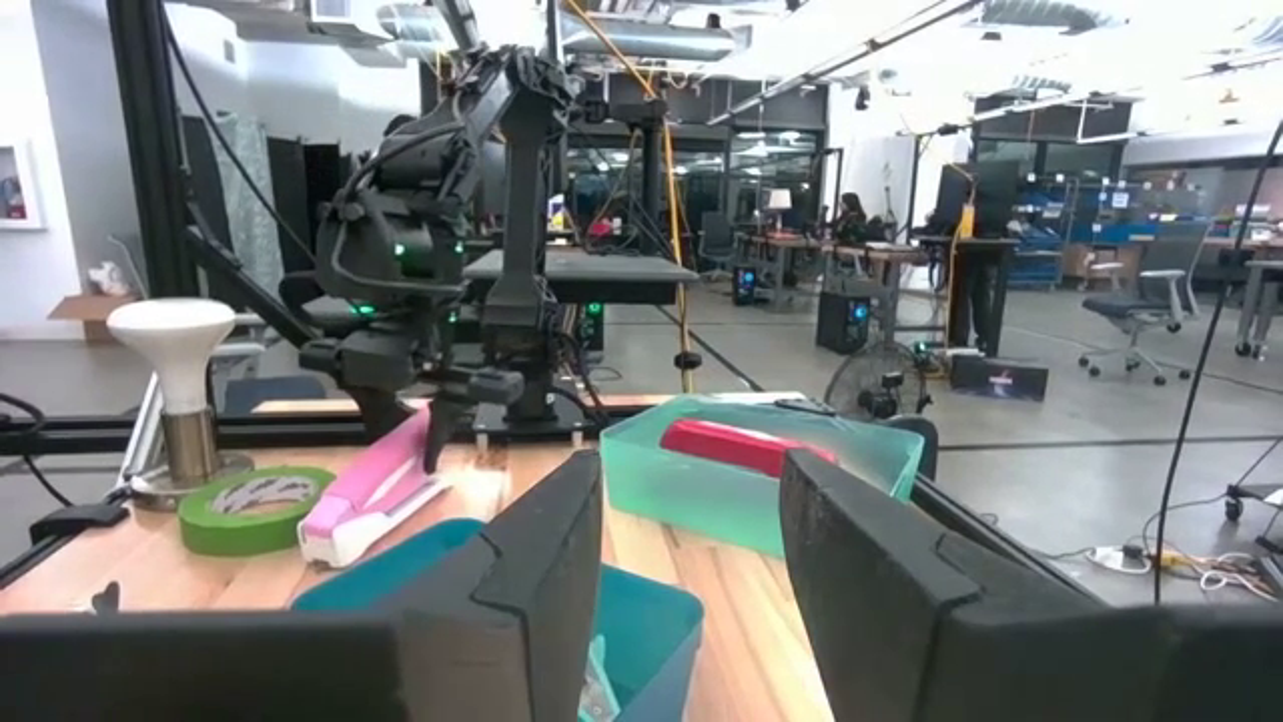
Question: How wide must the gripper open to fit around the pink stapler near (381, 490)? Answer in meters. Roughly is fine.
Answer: 0.06

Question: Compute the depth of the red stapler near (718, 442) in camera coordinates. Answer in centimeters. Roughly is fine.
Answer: 58

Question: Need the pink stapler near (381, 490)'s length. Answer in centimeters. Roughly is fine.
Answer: 12

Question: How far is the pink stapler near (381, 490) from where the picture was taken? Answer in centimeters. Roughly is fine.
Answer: 52

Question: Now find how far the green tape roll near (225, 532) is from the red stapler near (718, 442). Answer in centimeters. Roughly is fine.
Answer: 40

